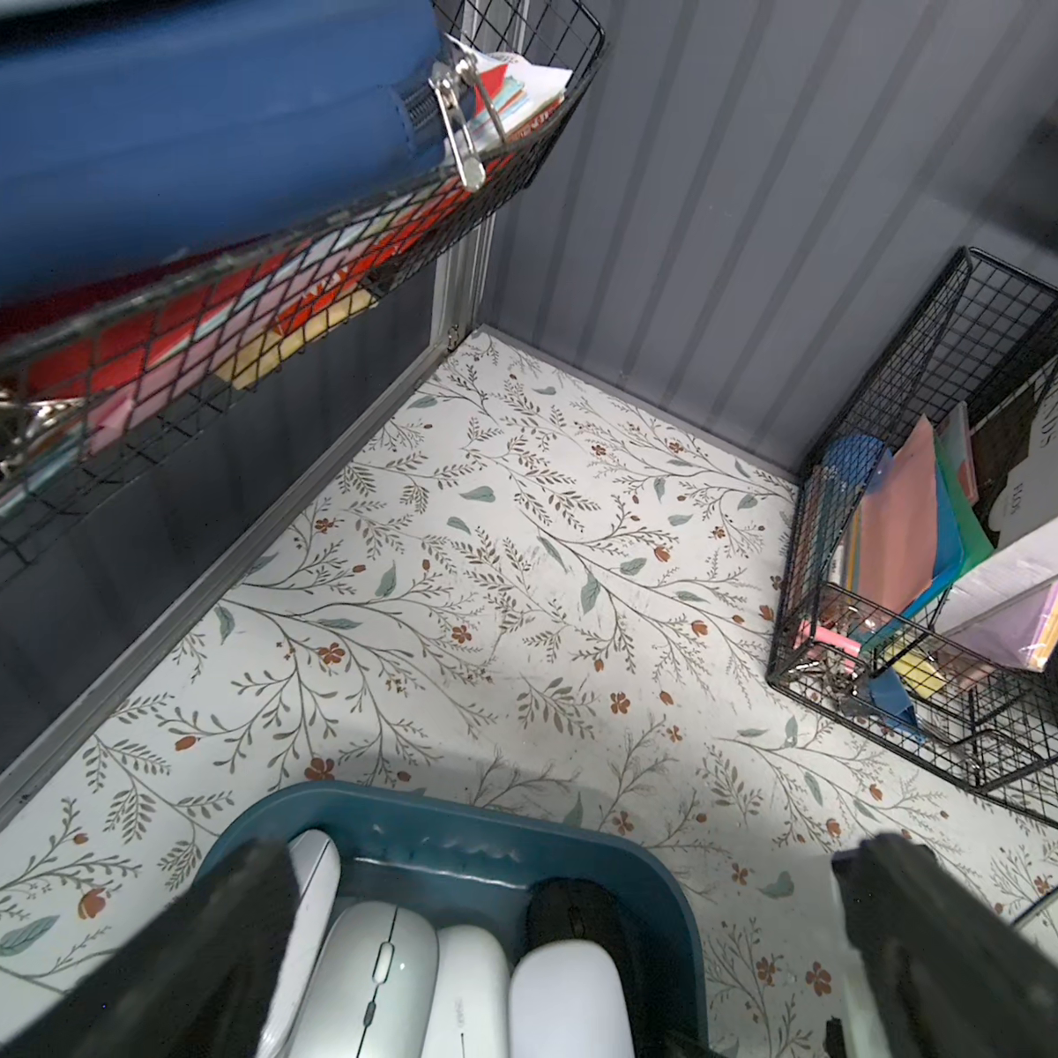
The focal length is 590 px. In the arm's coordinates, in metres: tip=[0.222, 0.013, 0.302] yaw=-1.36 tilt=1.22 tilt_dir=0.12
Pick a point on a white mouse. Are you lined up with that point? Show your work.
White mouse: pixel (469, 1004)
Going straight down, the gripper lands at: (428, 1019)
Error right in the image ≈ 0.020 m
Error up in the image ≈ 0.006 m
Image right, in the arm's axes = (cos(yaw), sin(yaw)) = (cos(-1.36), sin(-1.36)) = (0.209, -0.978)
Image up, in the arm's axes = (-sin(yaw), cos(yaw)) = (0.978, 0.209)
Move = error right × image right + error up × image up = 0.020 × (0.209, -0.978) + 0.006 × (0.978, 0.209) = (0.010, -0.018) m
Goal = tip + move = (0.222, 0.013) + (0.010, -0.018) = (0.232, -0.005) m
Length of the move = √(0.010² + (-0.018)²) = 0.021 m
Lined up (within 0.02 m)? 0.021 ≥ 0.02, so no
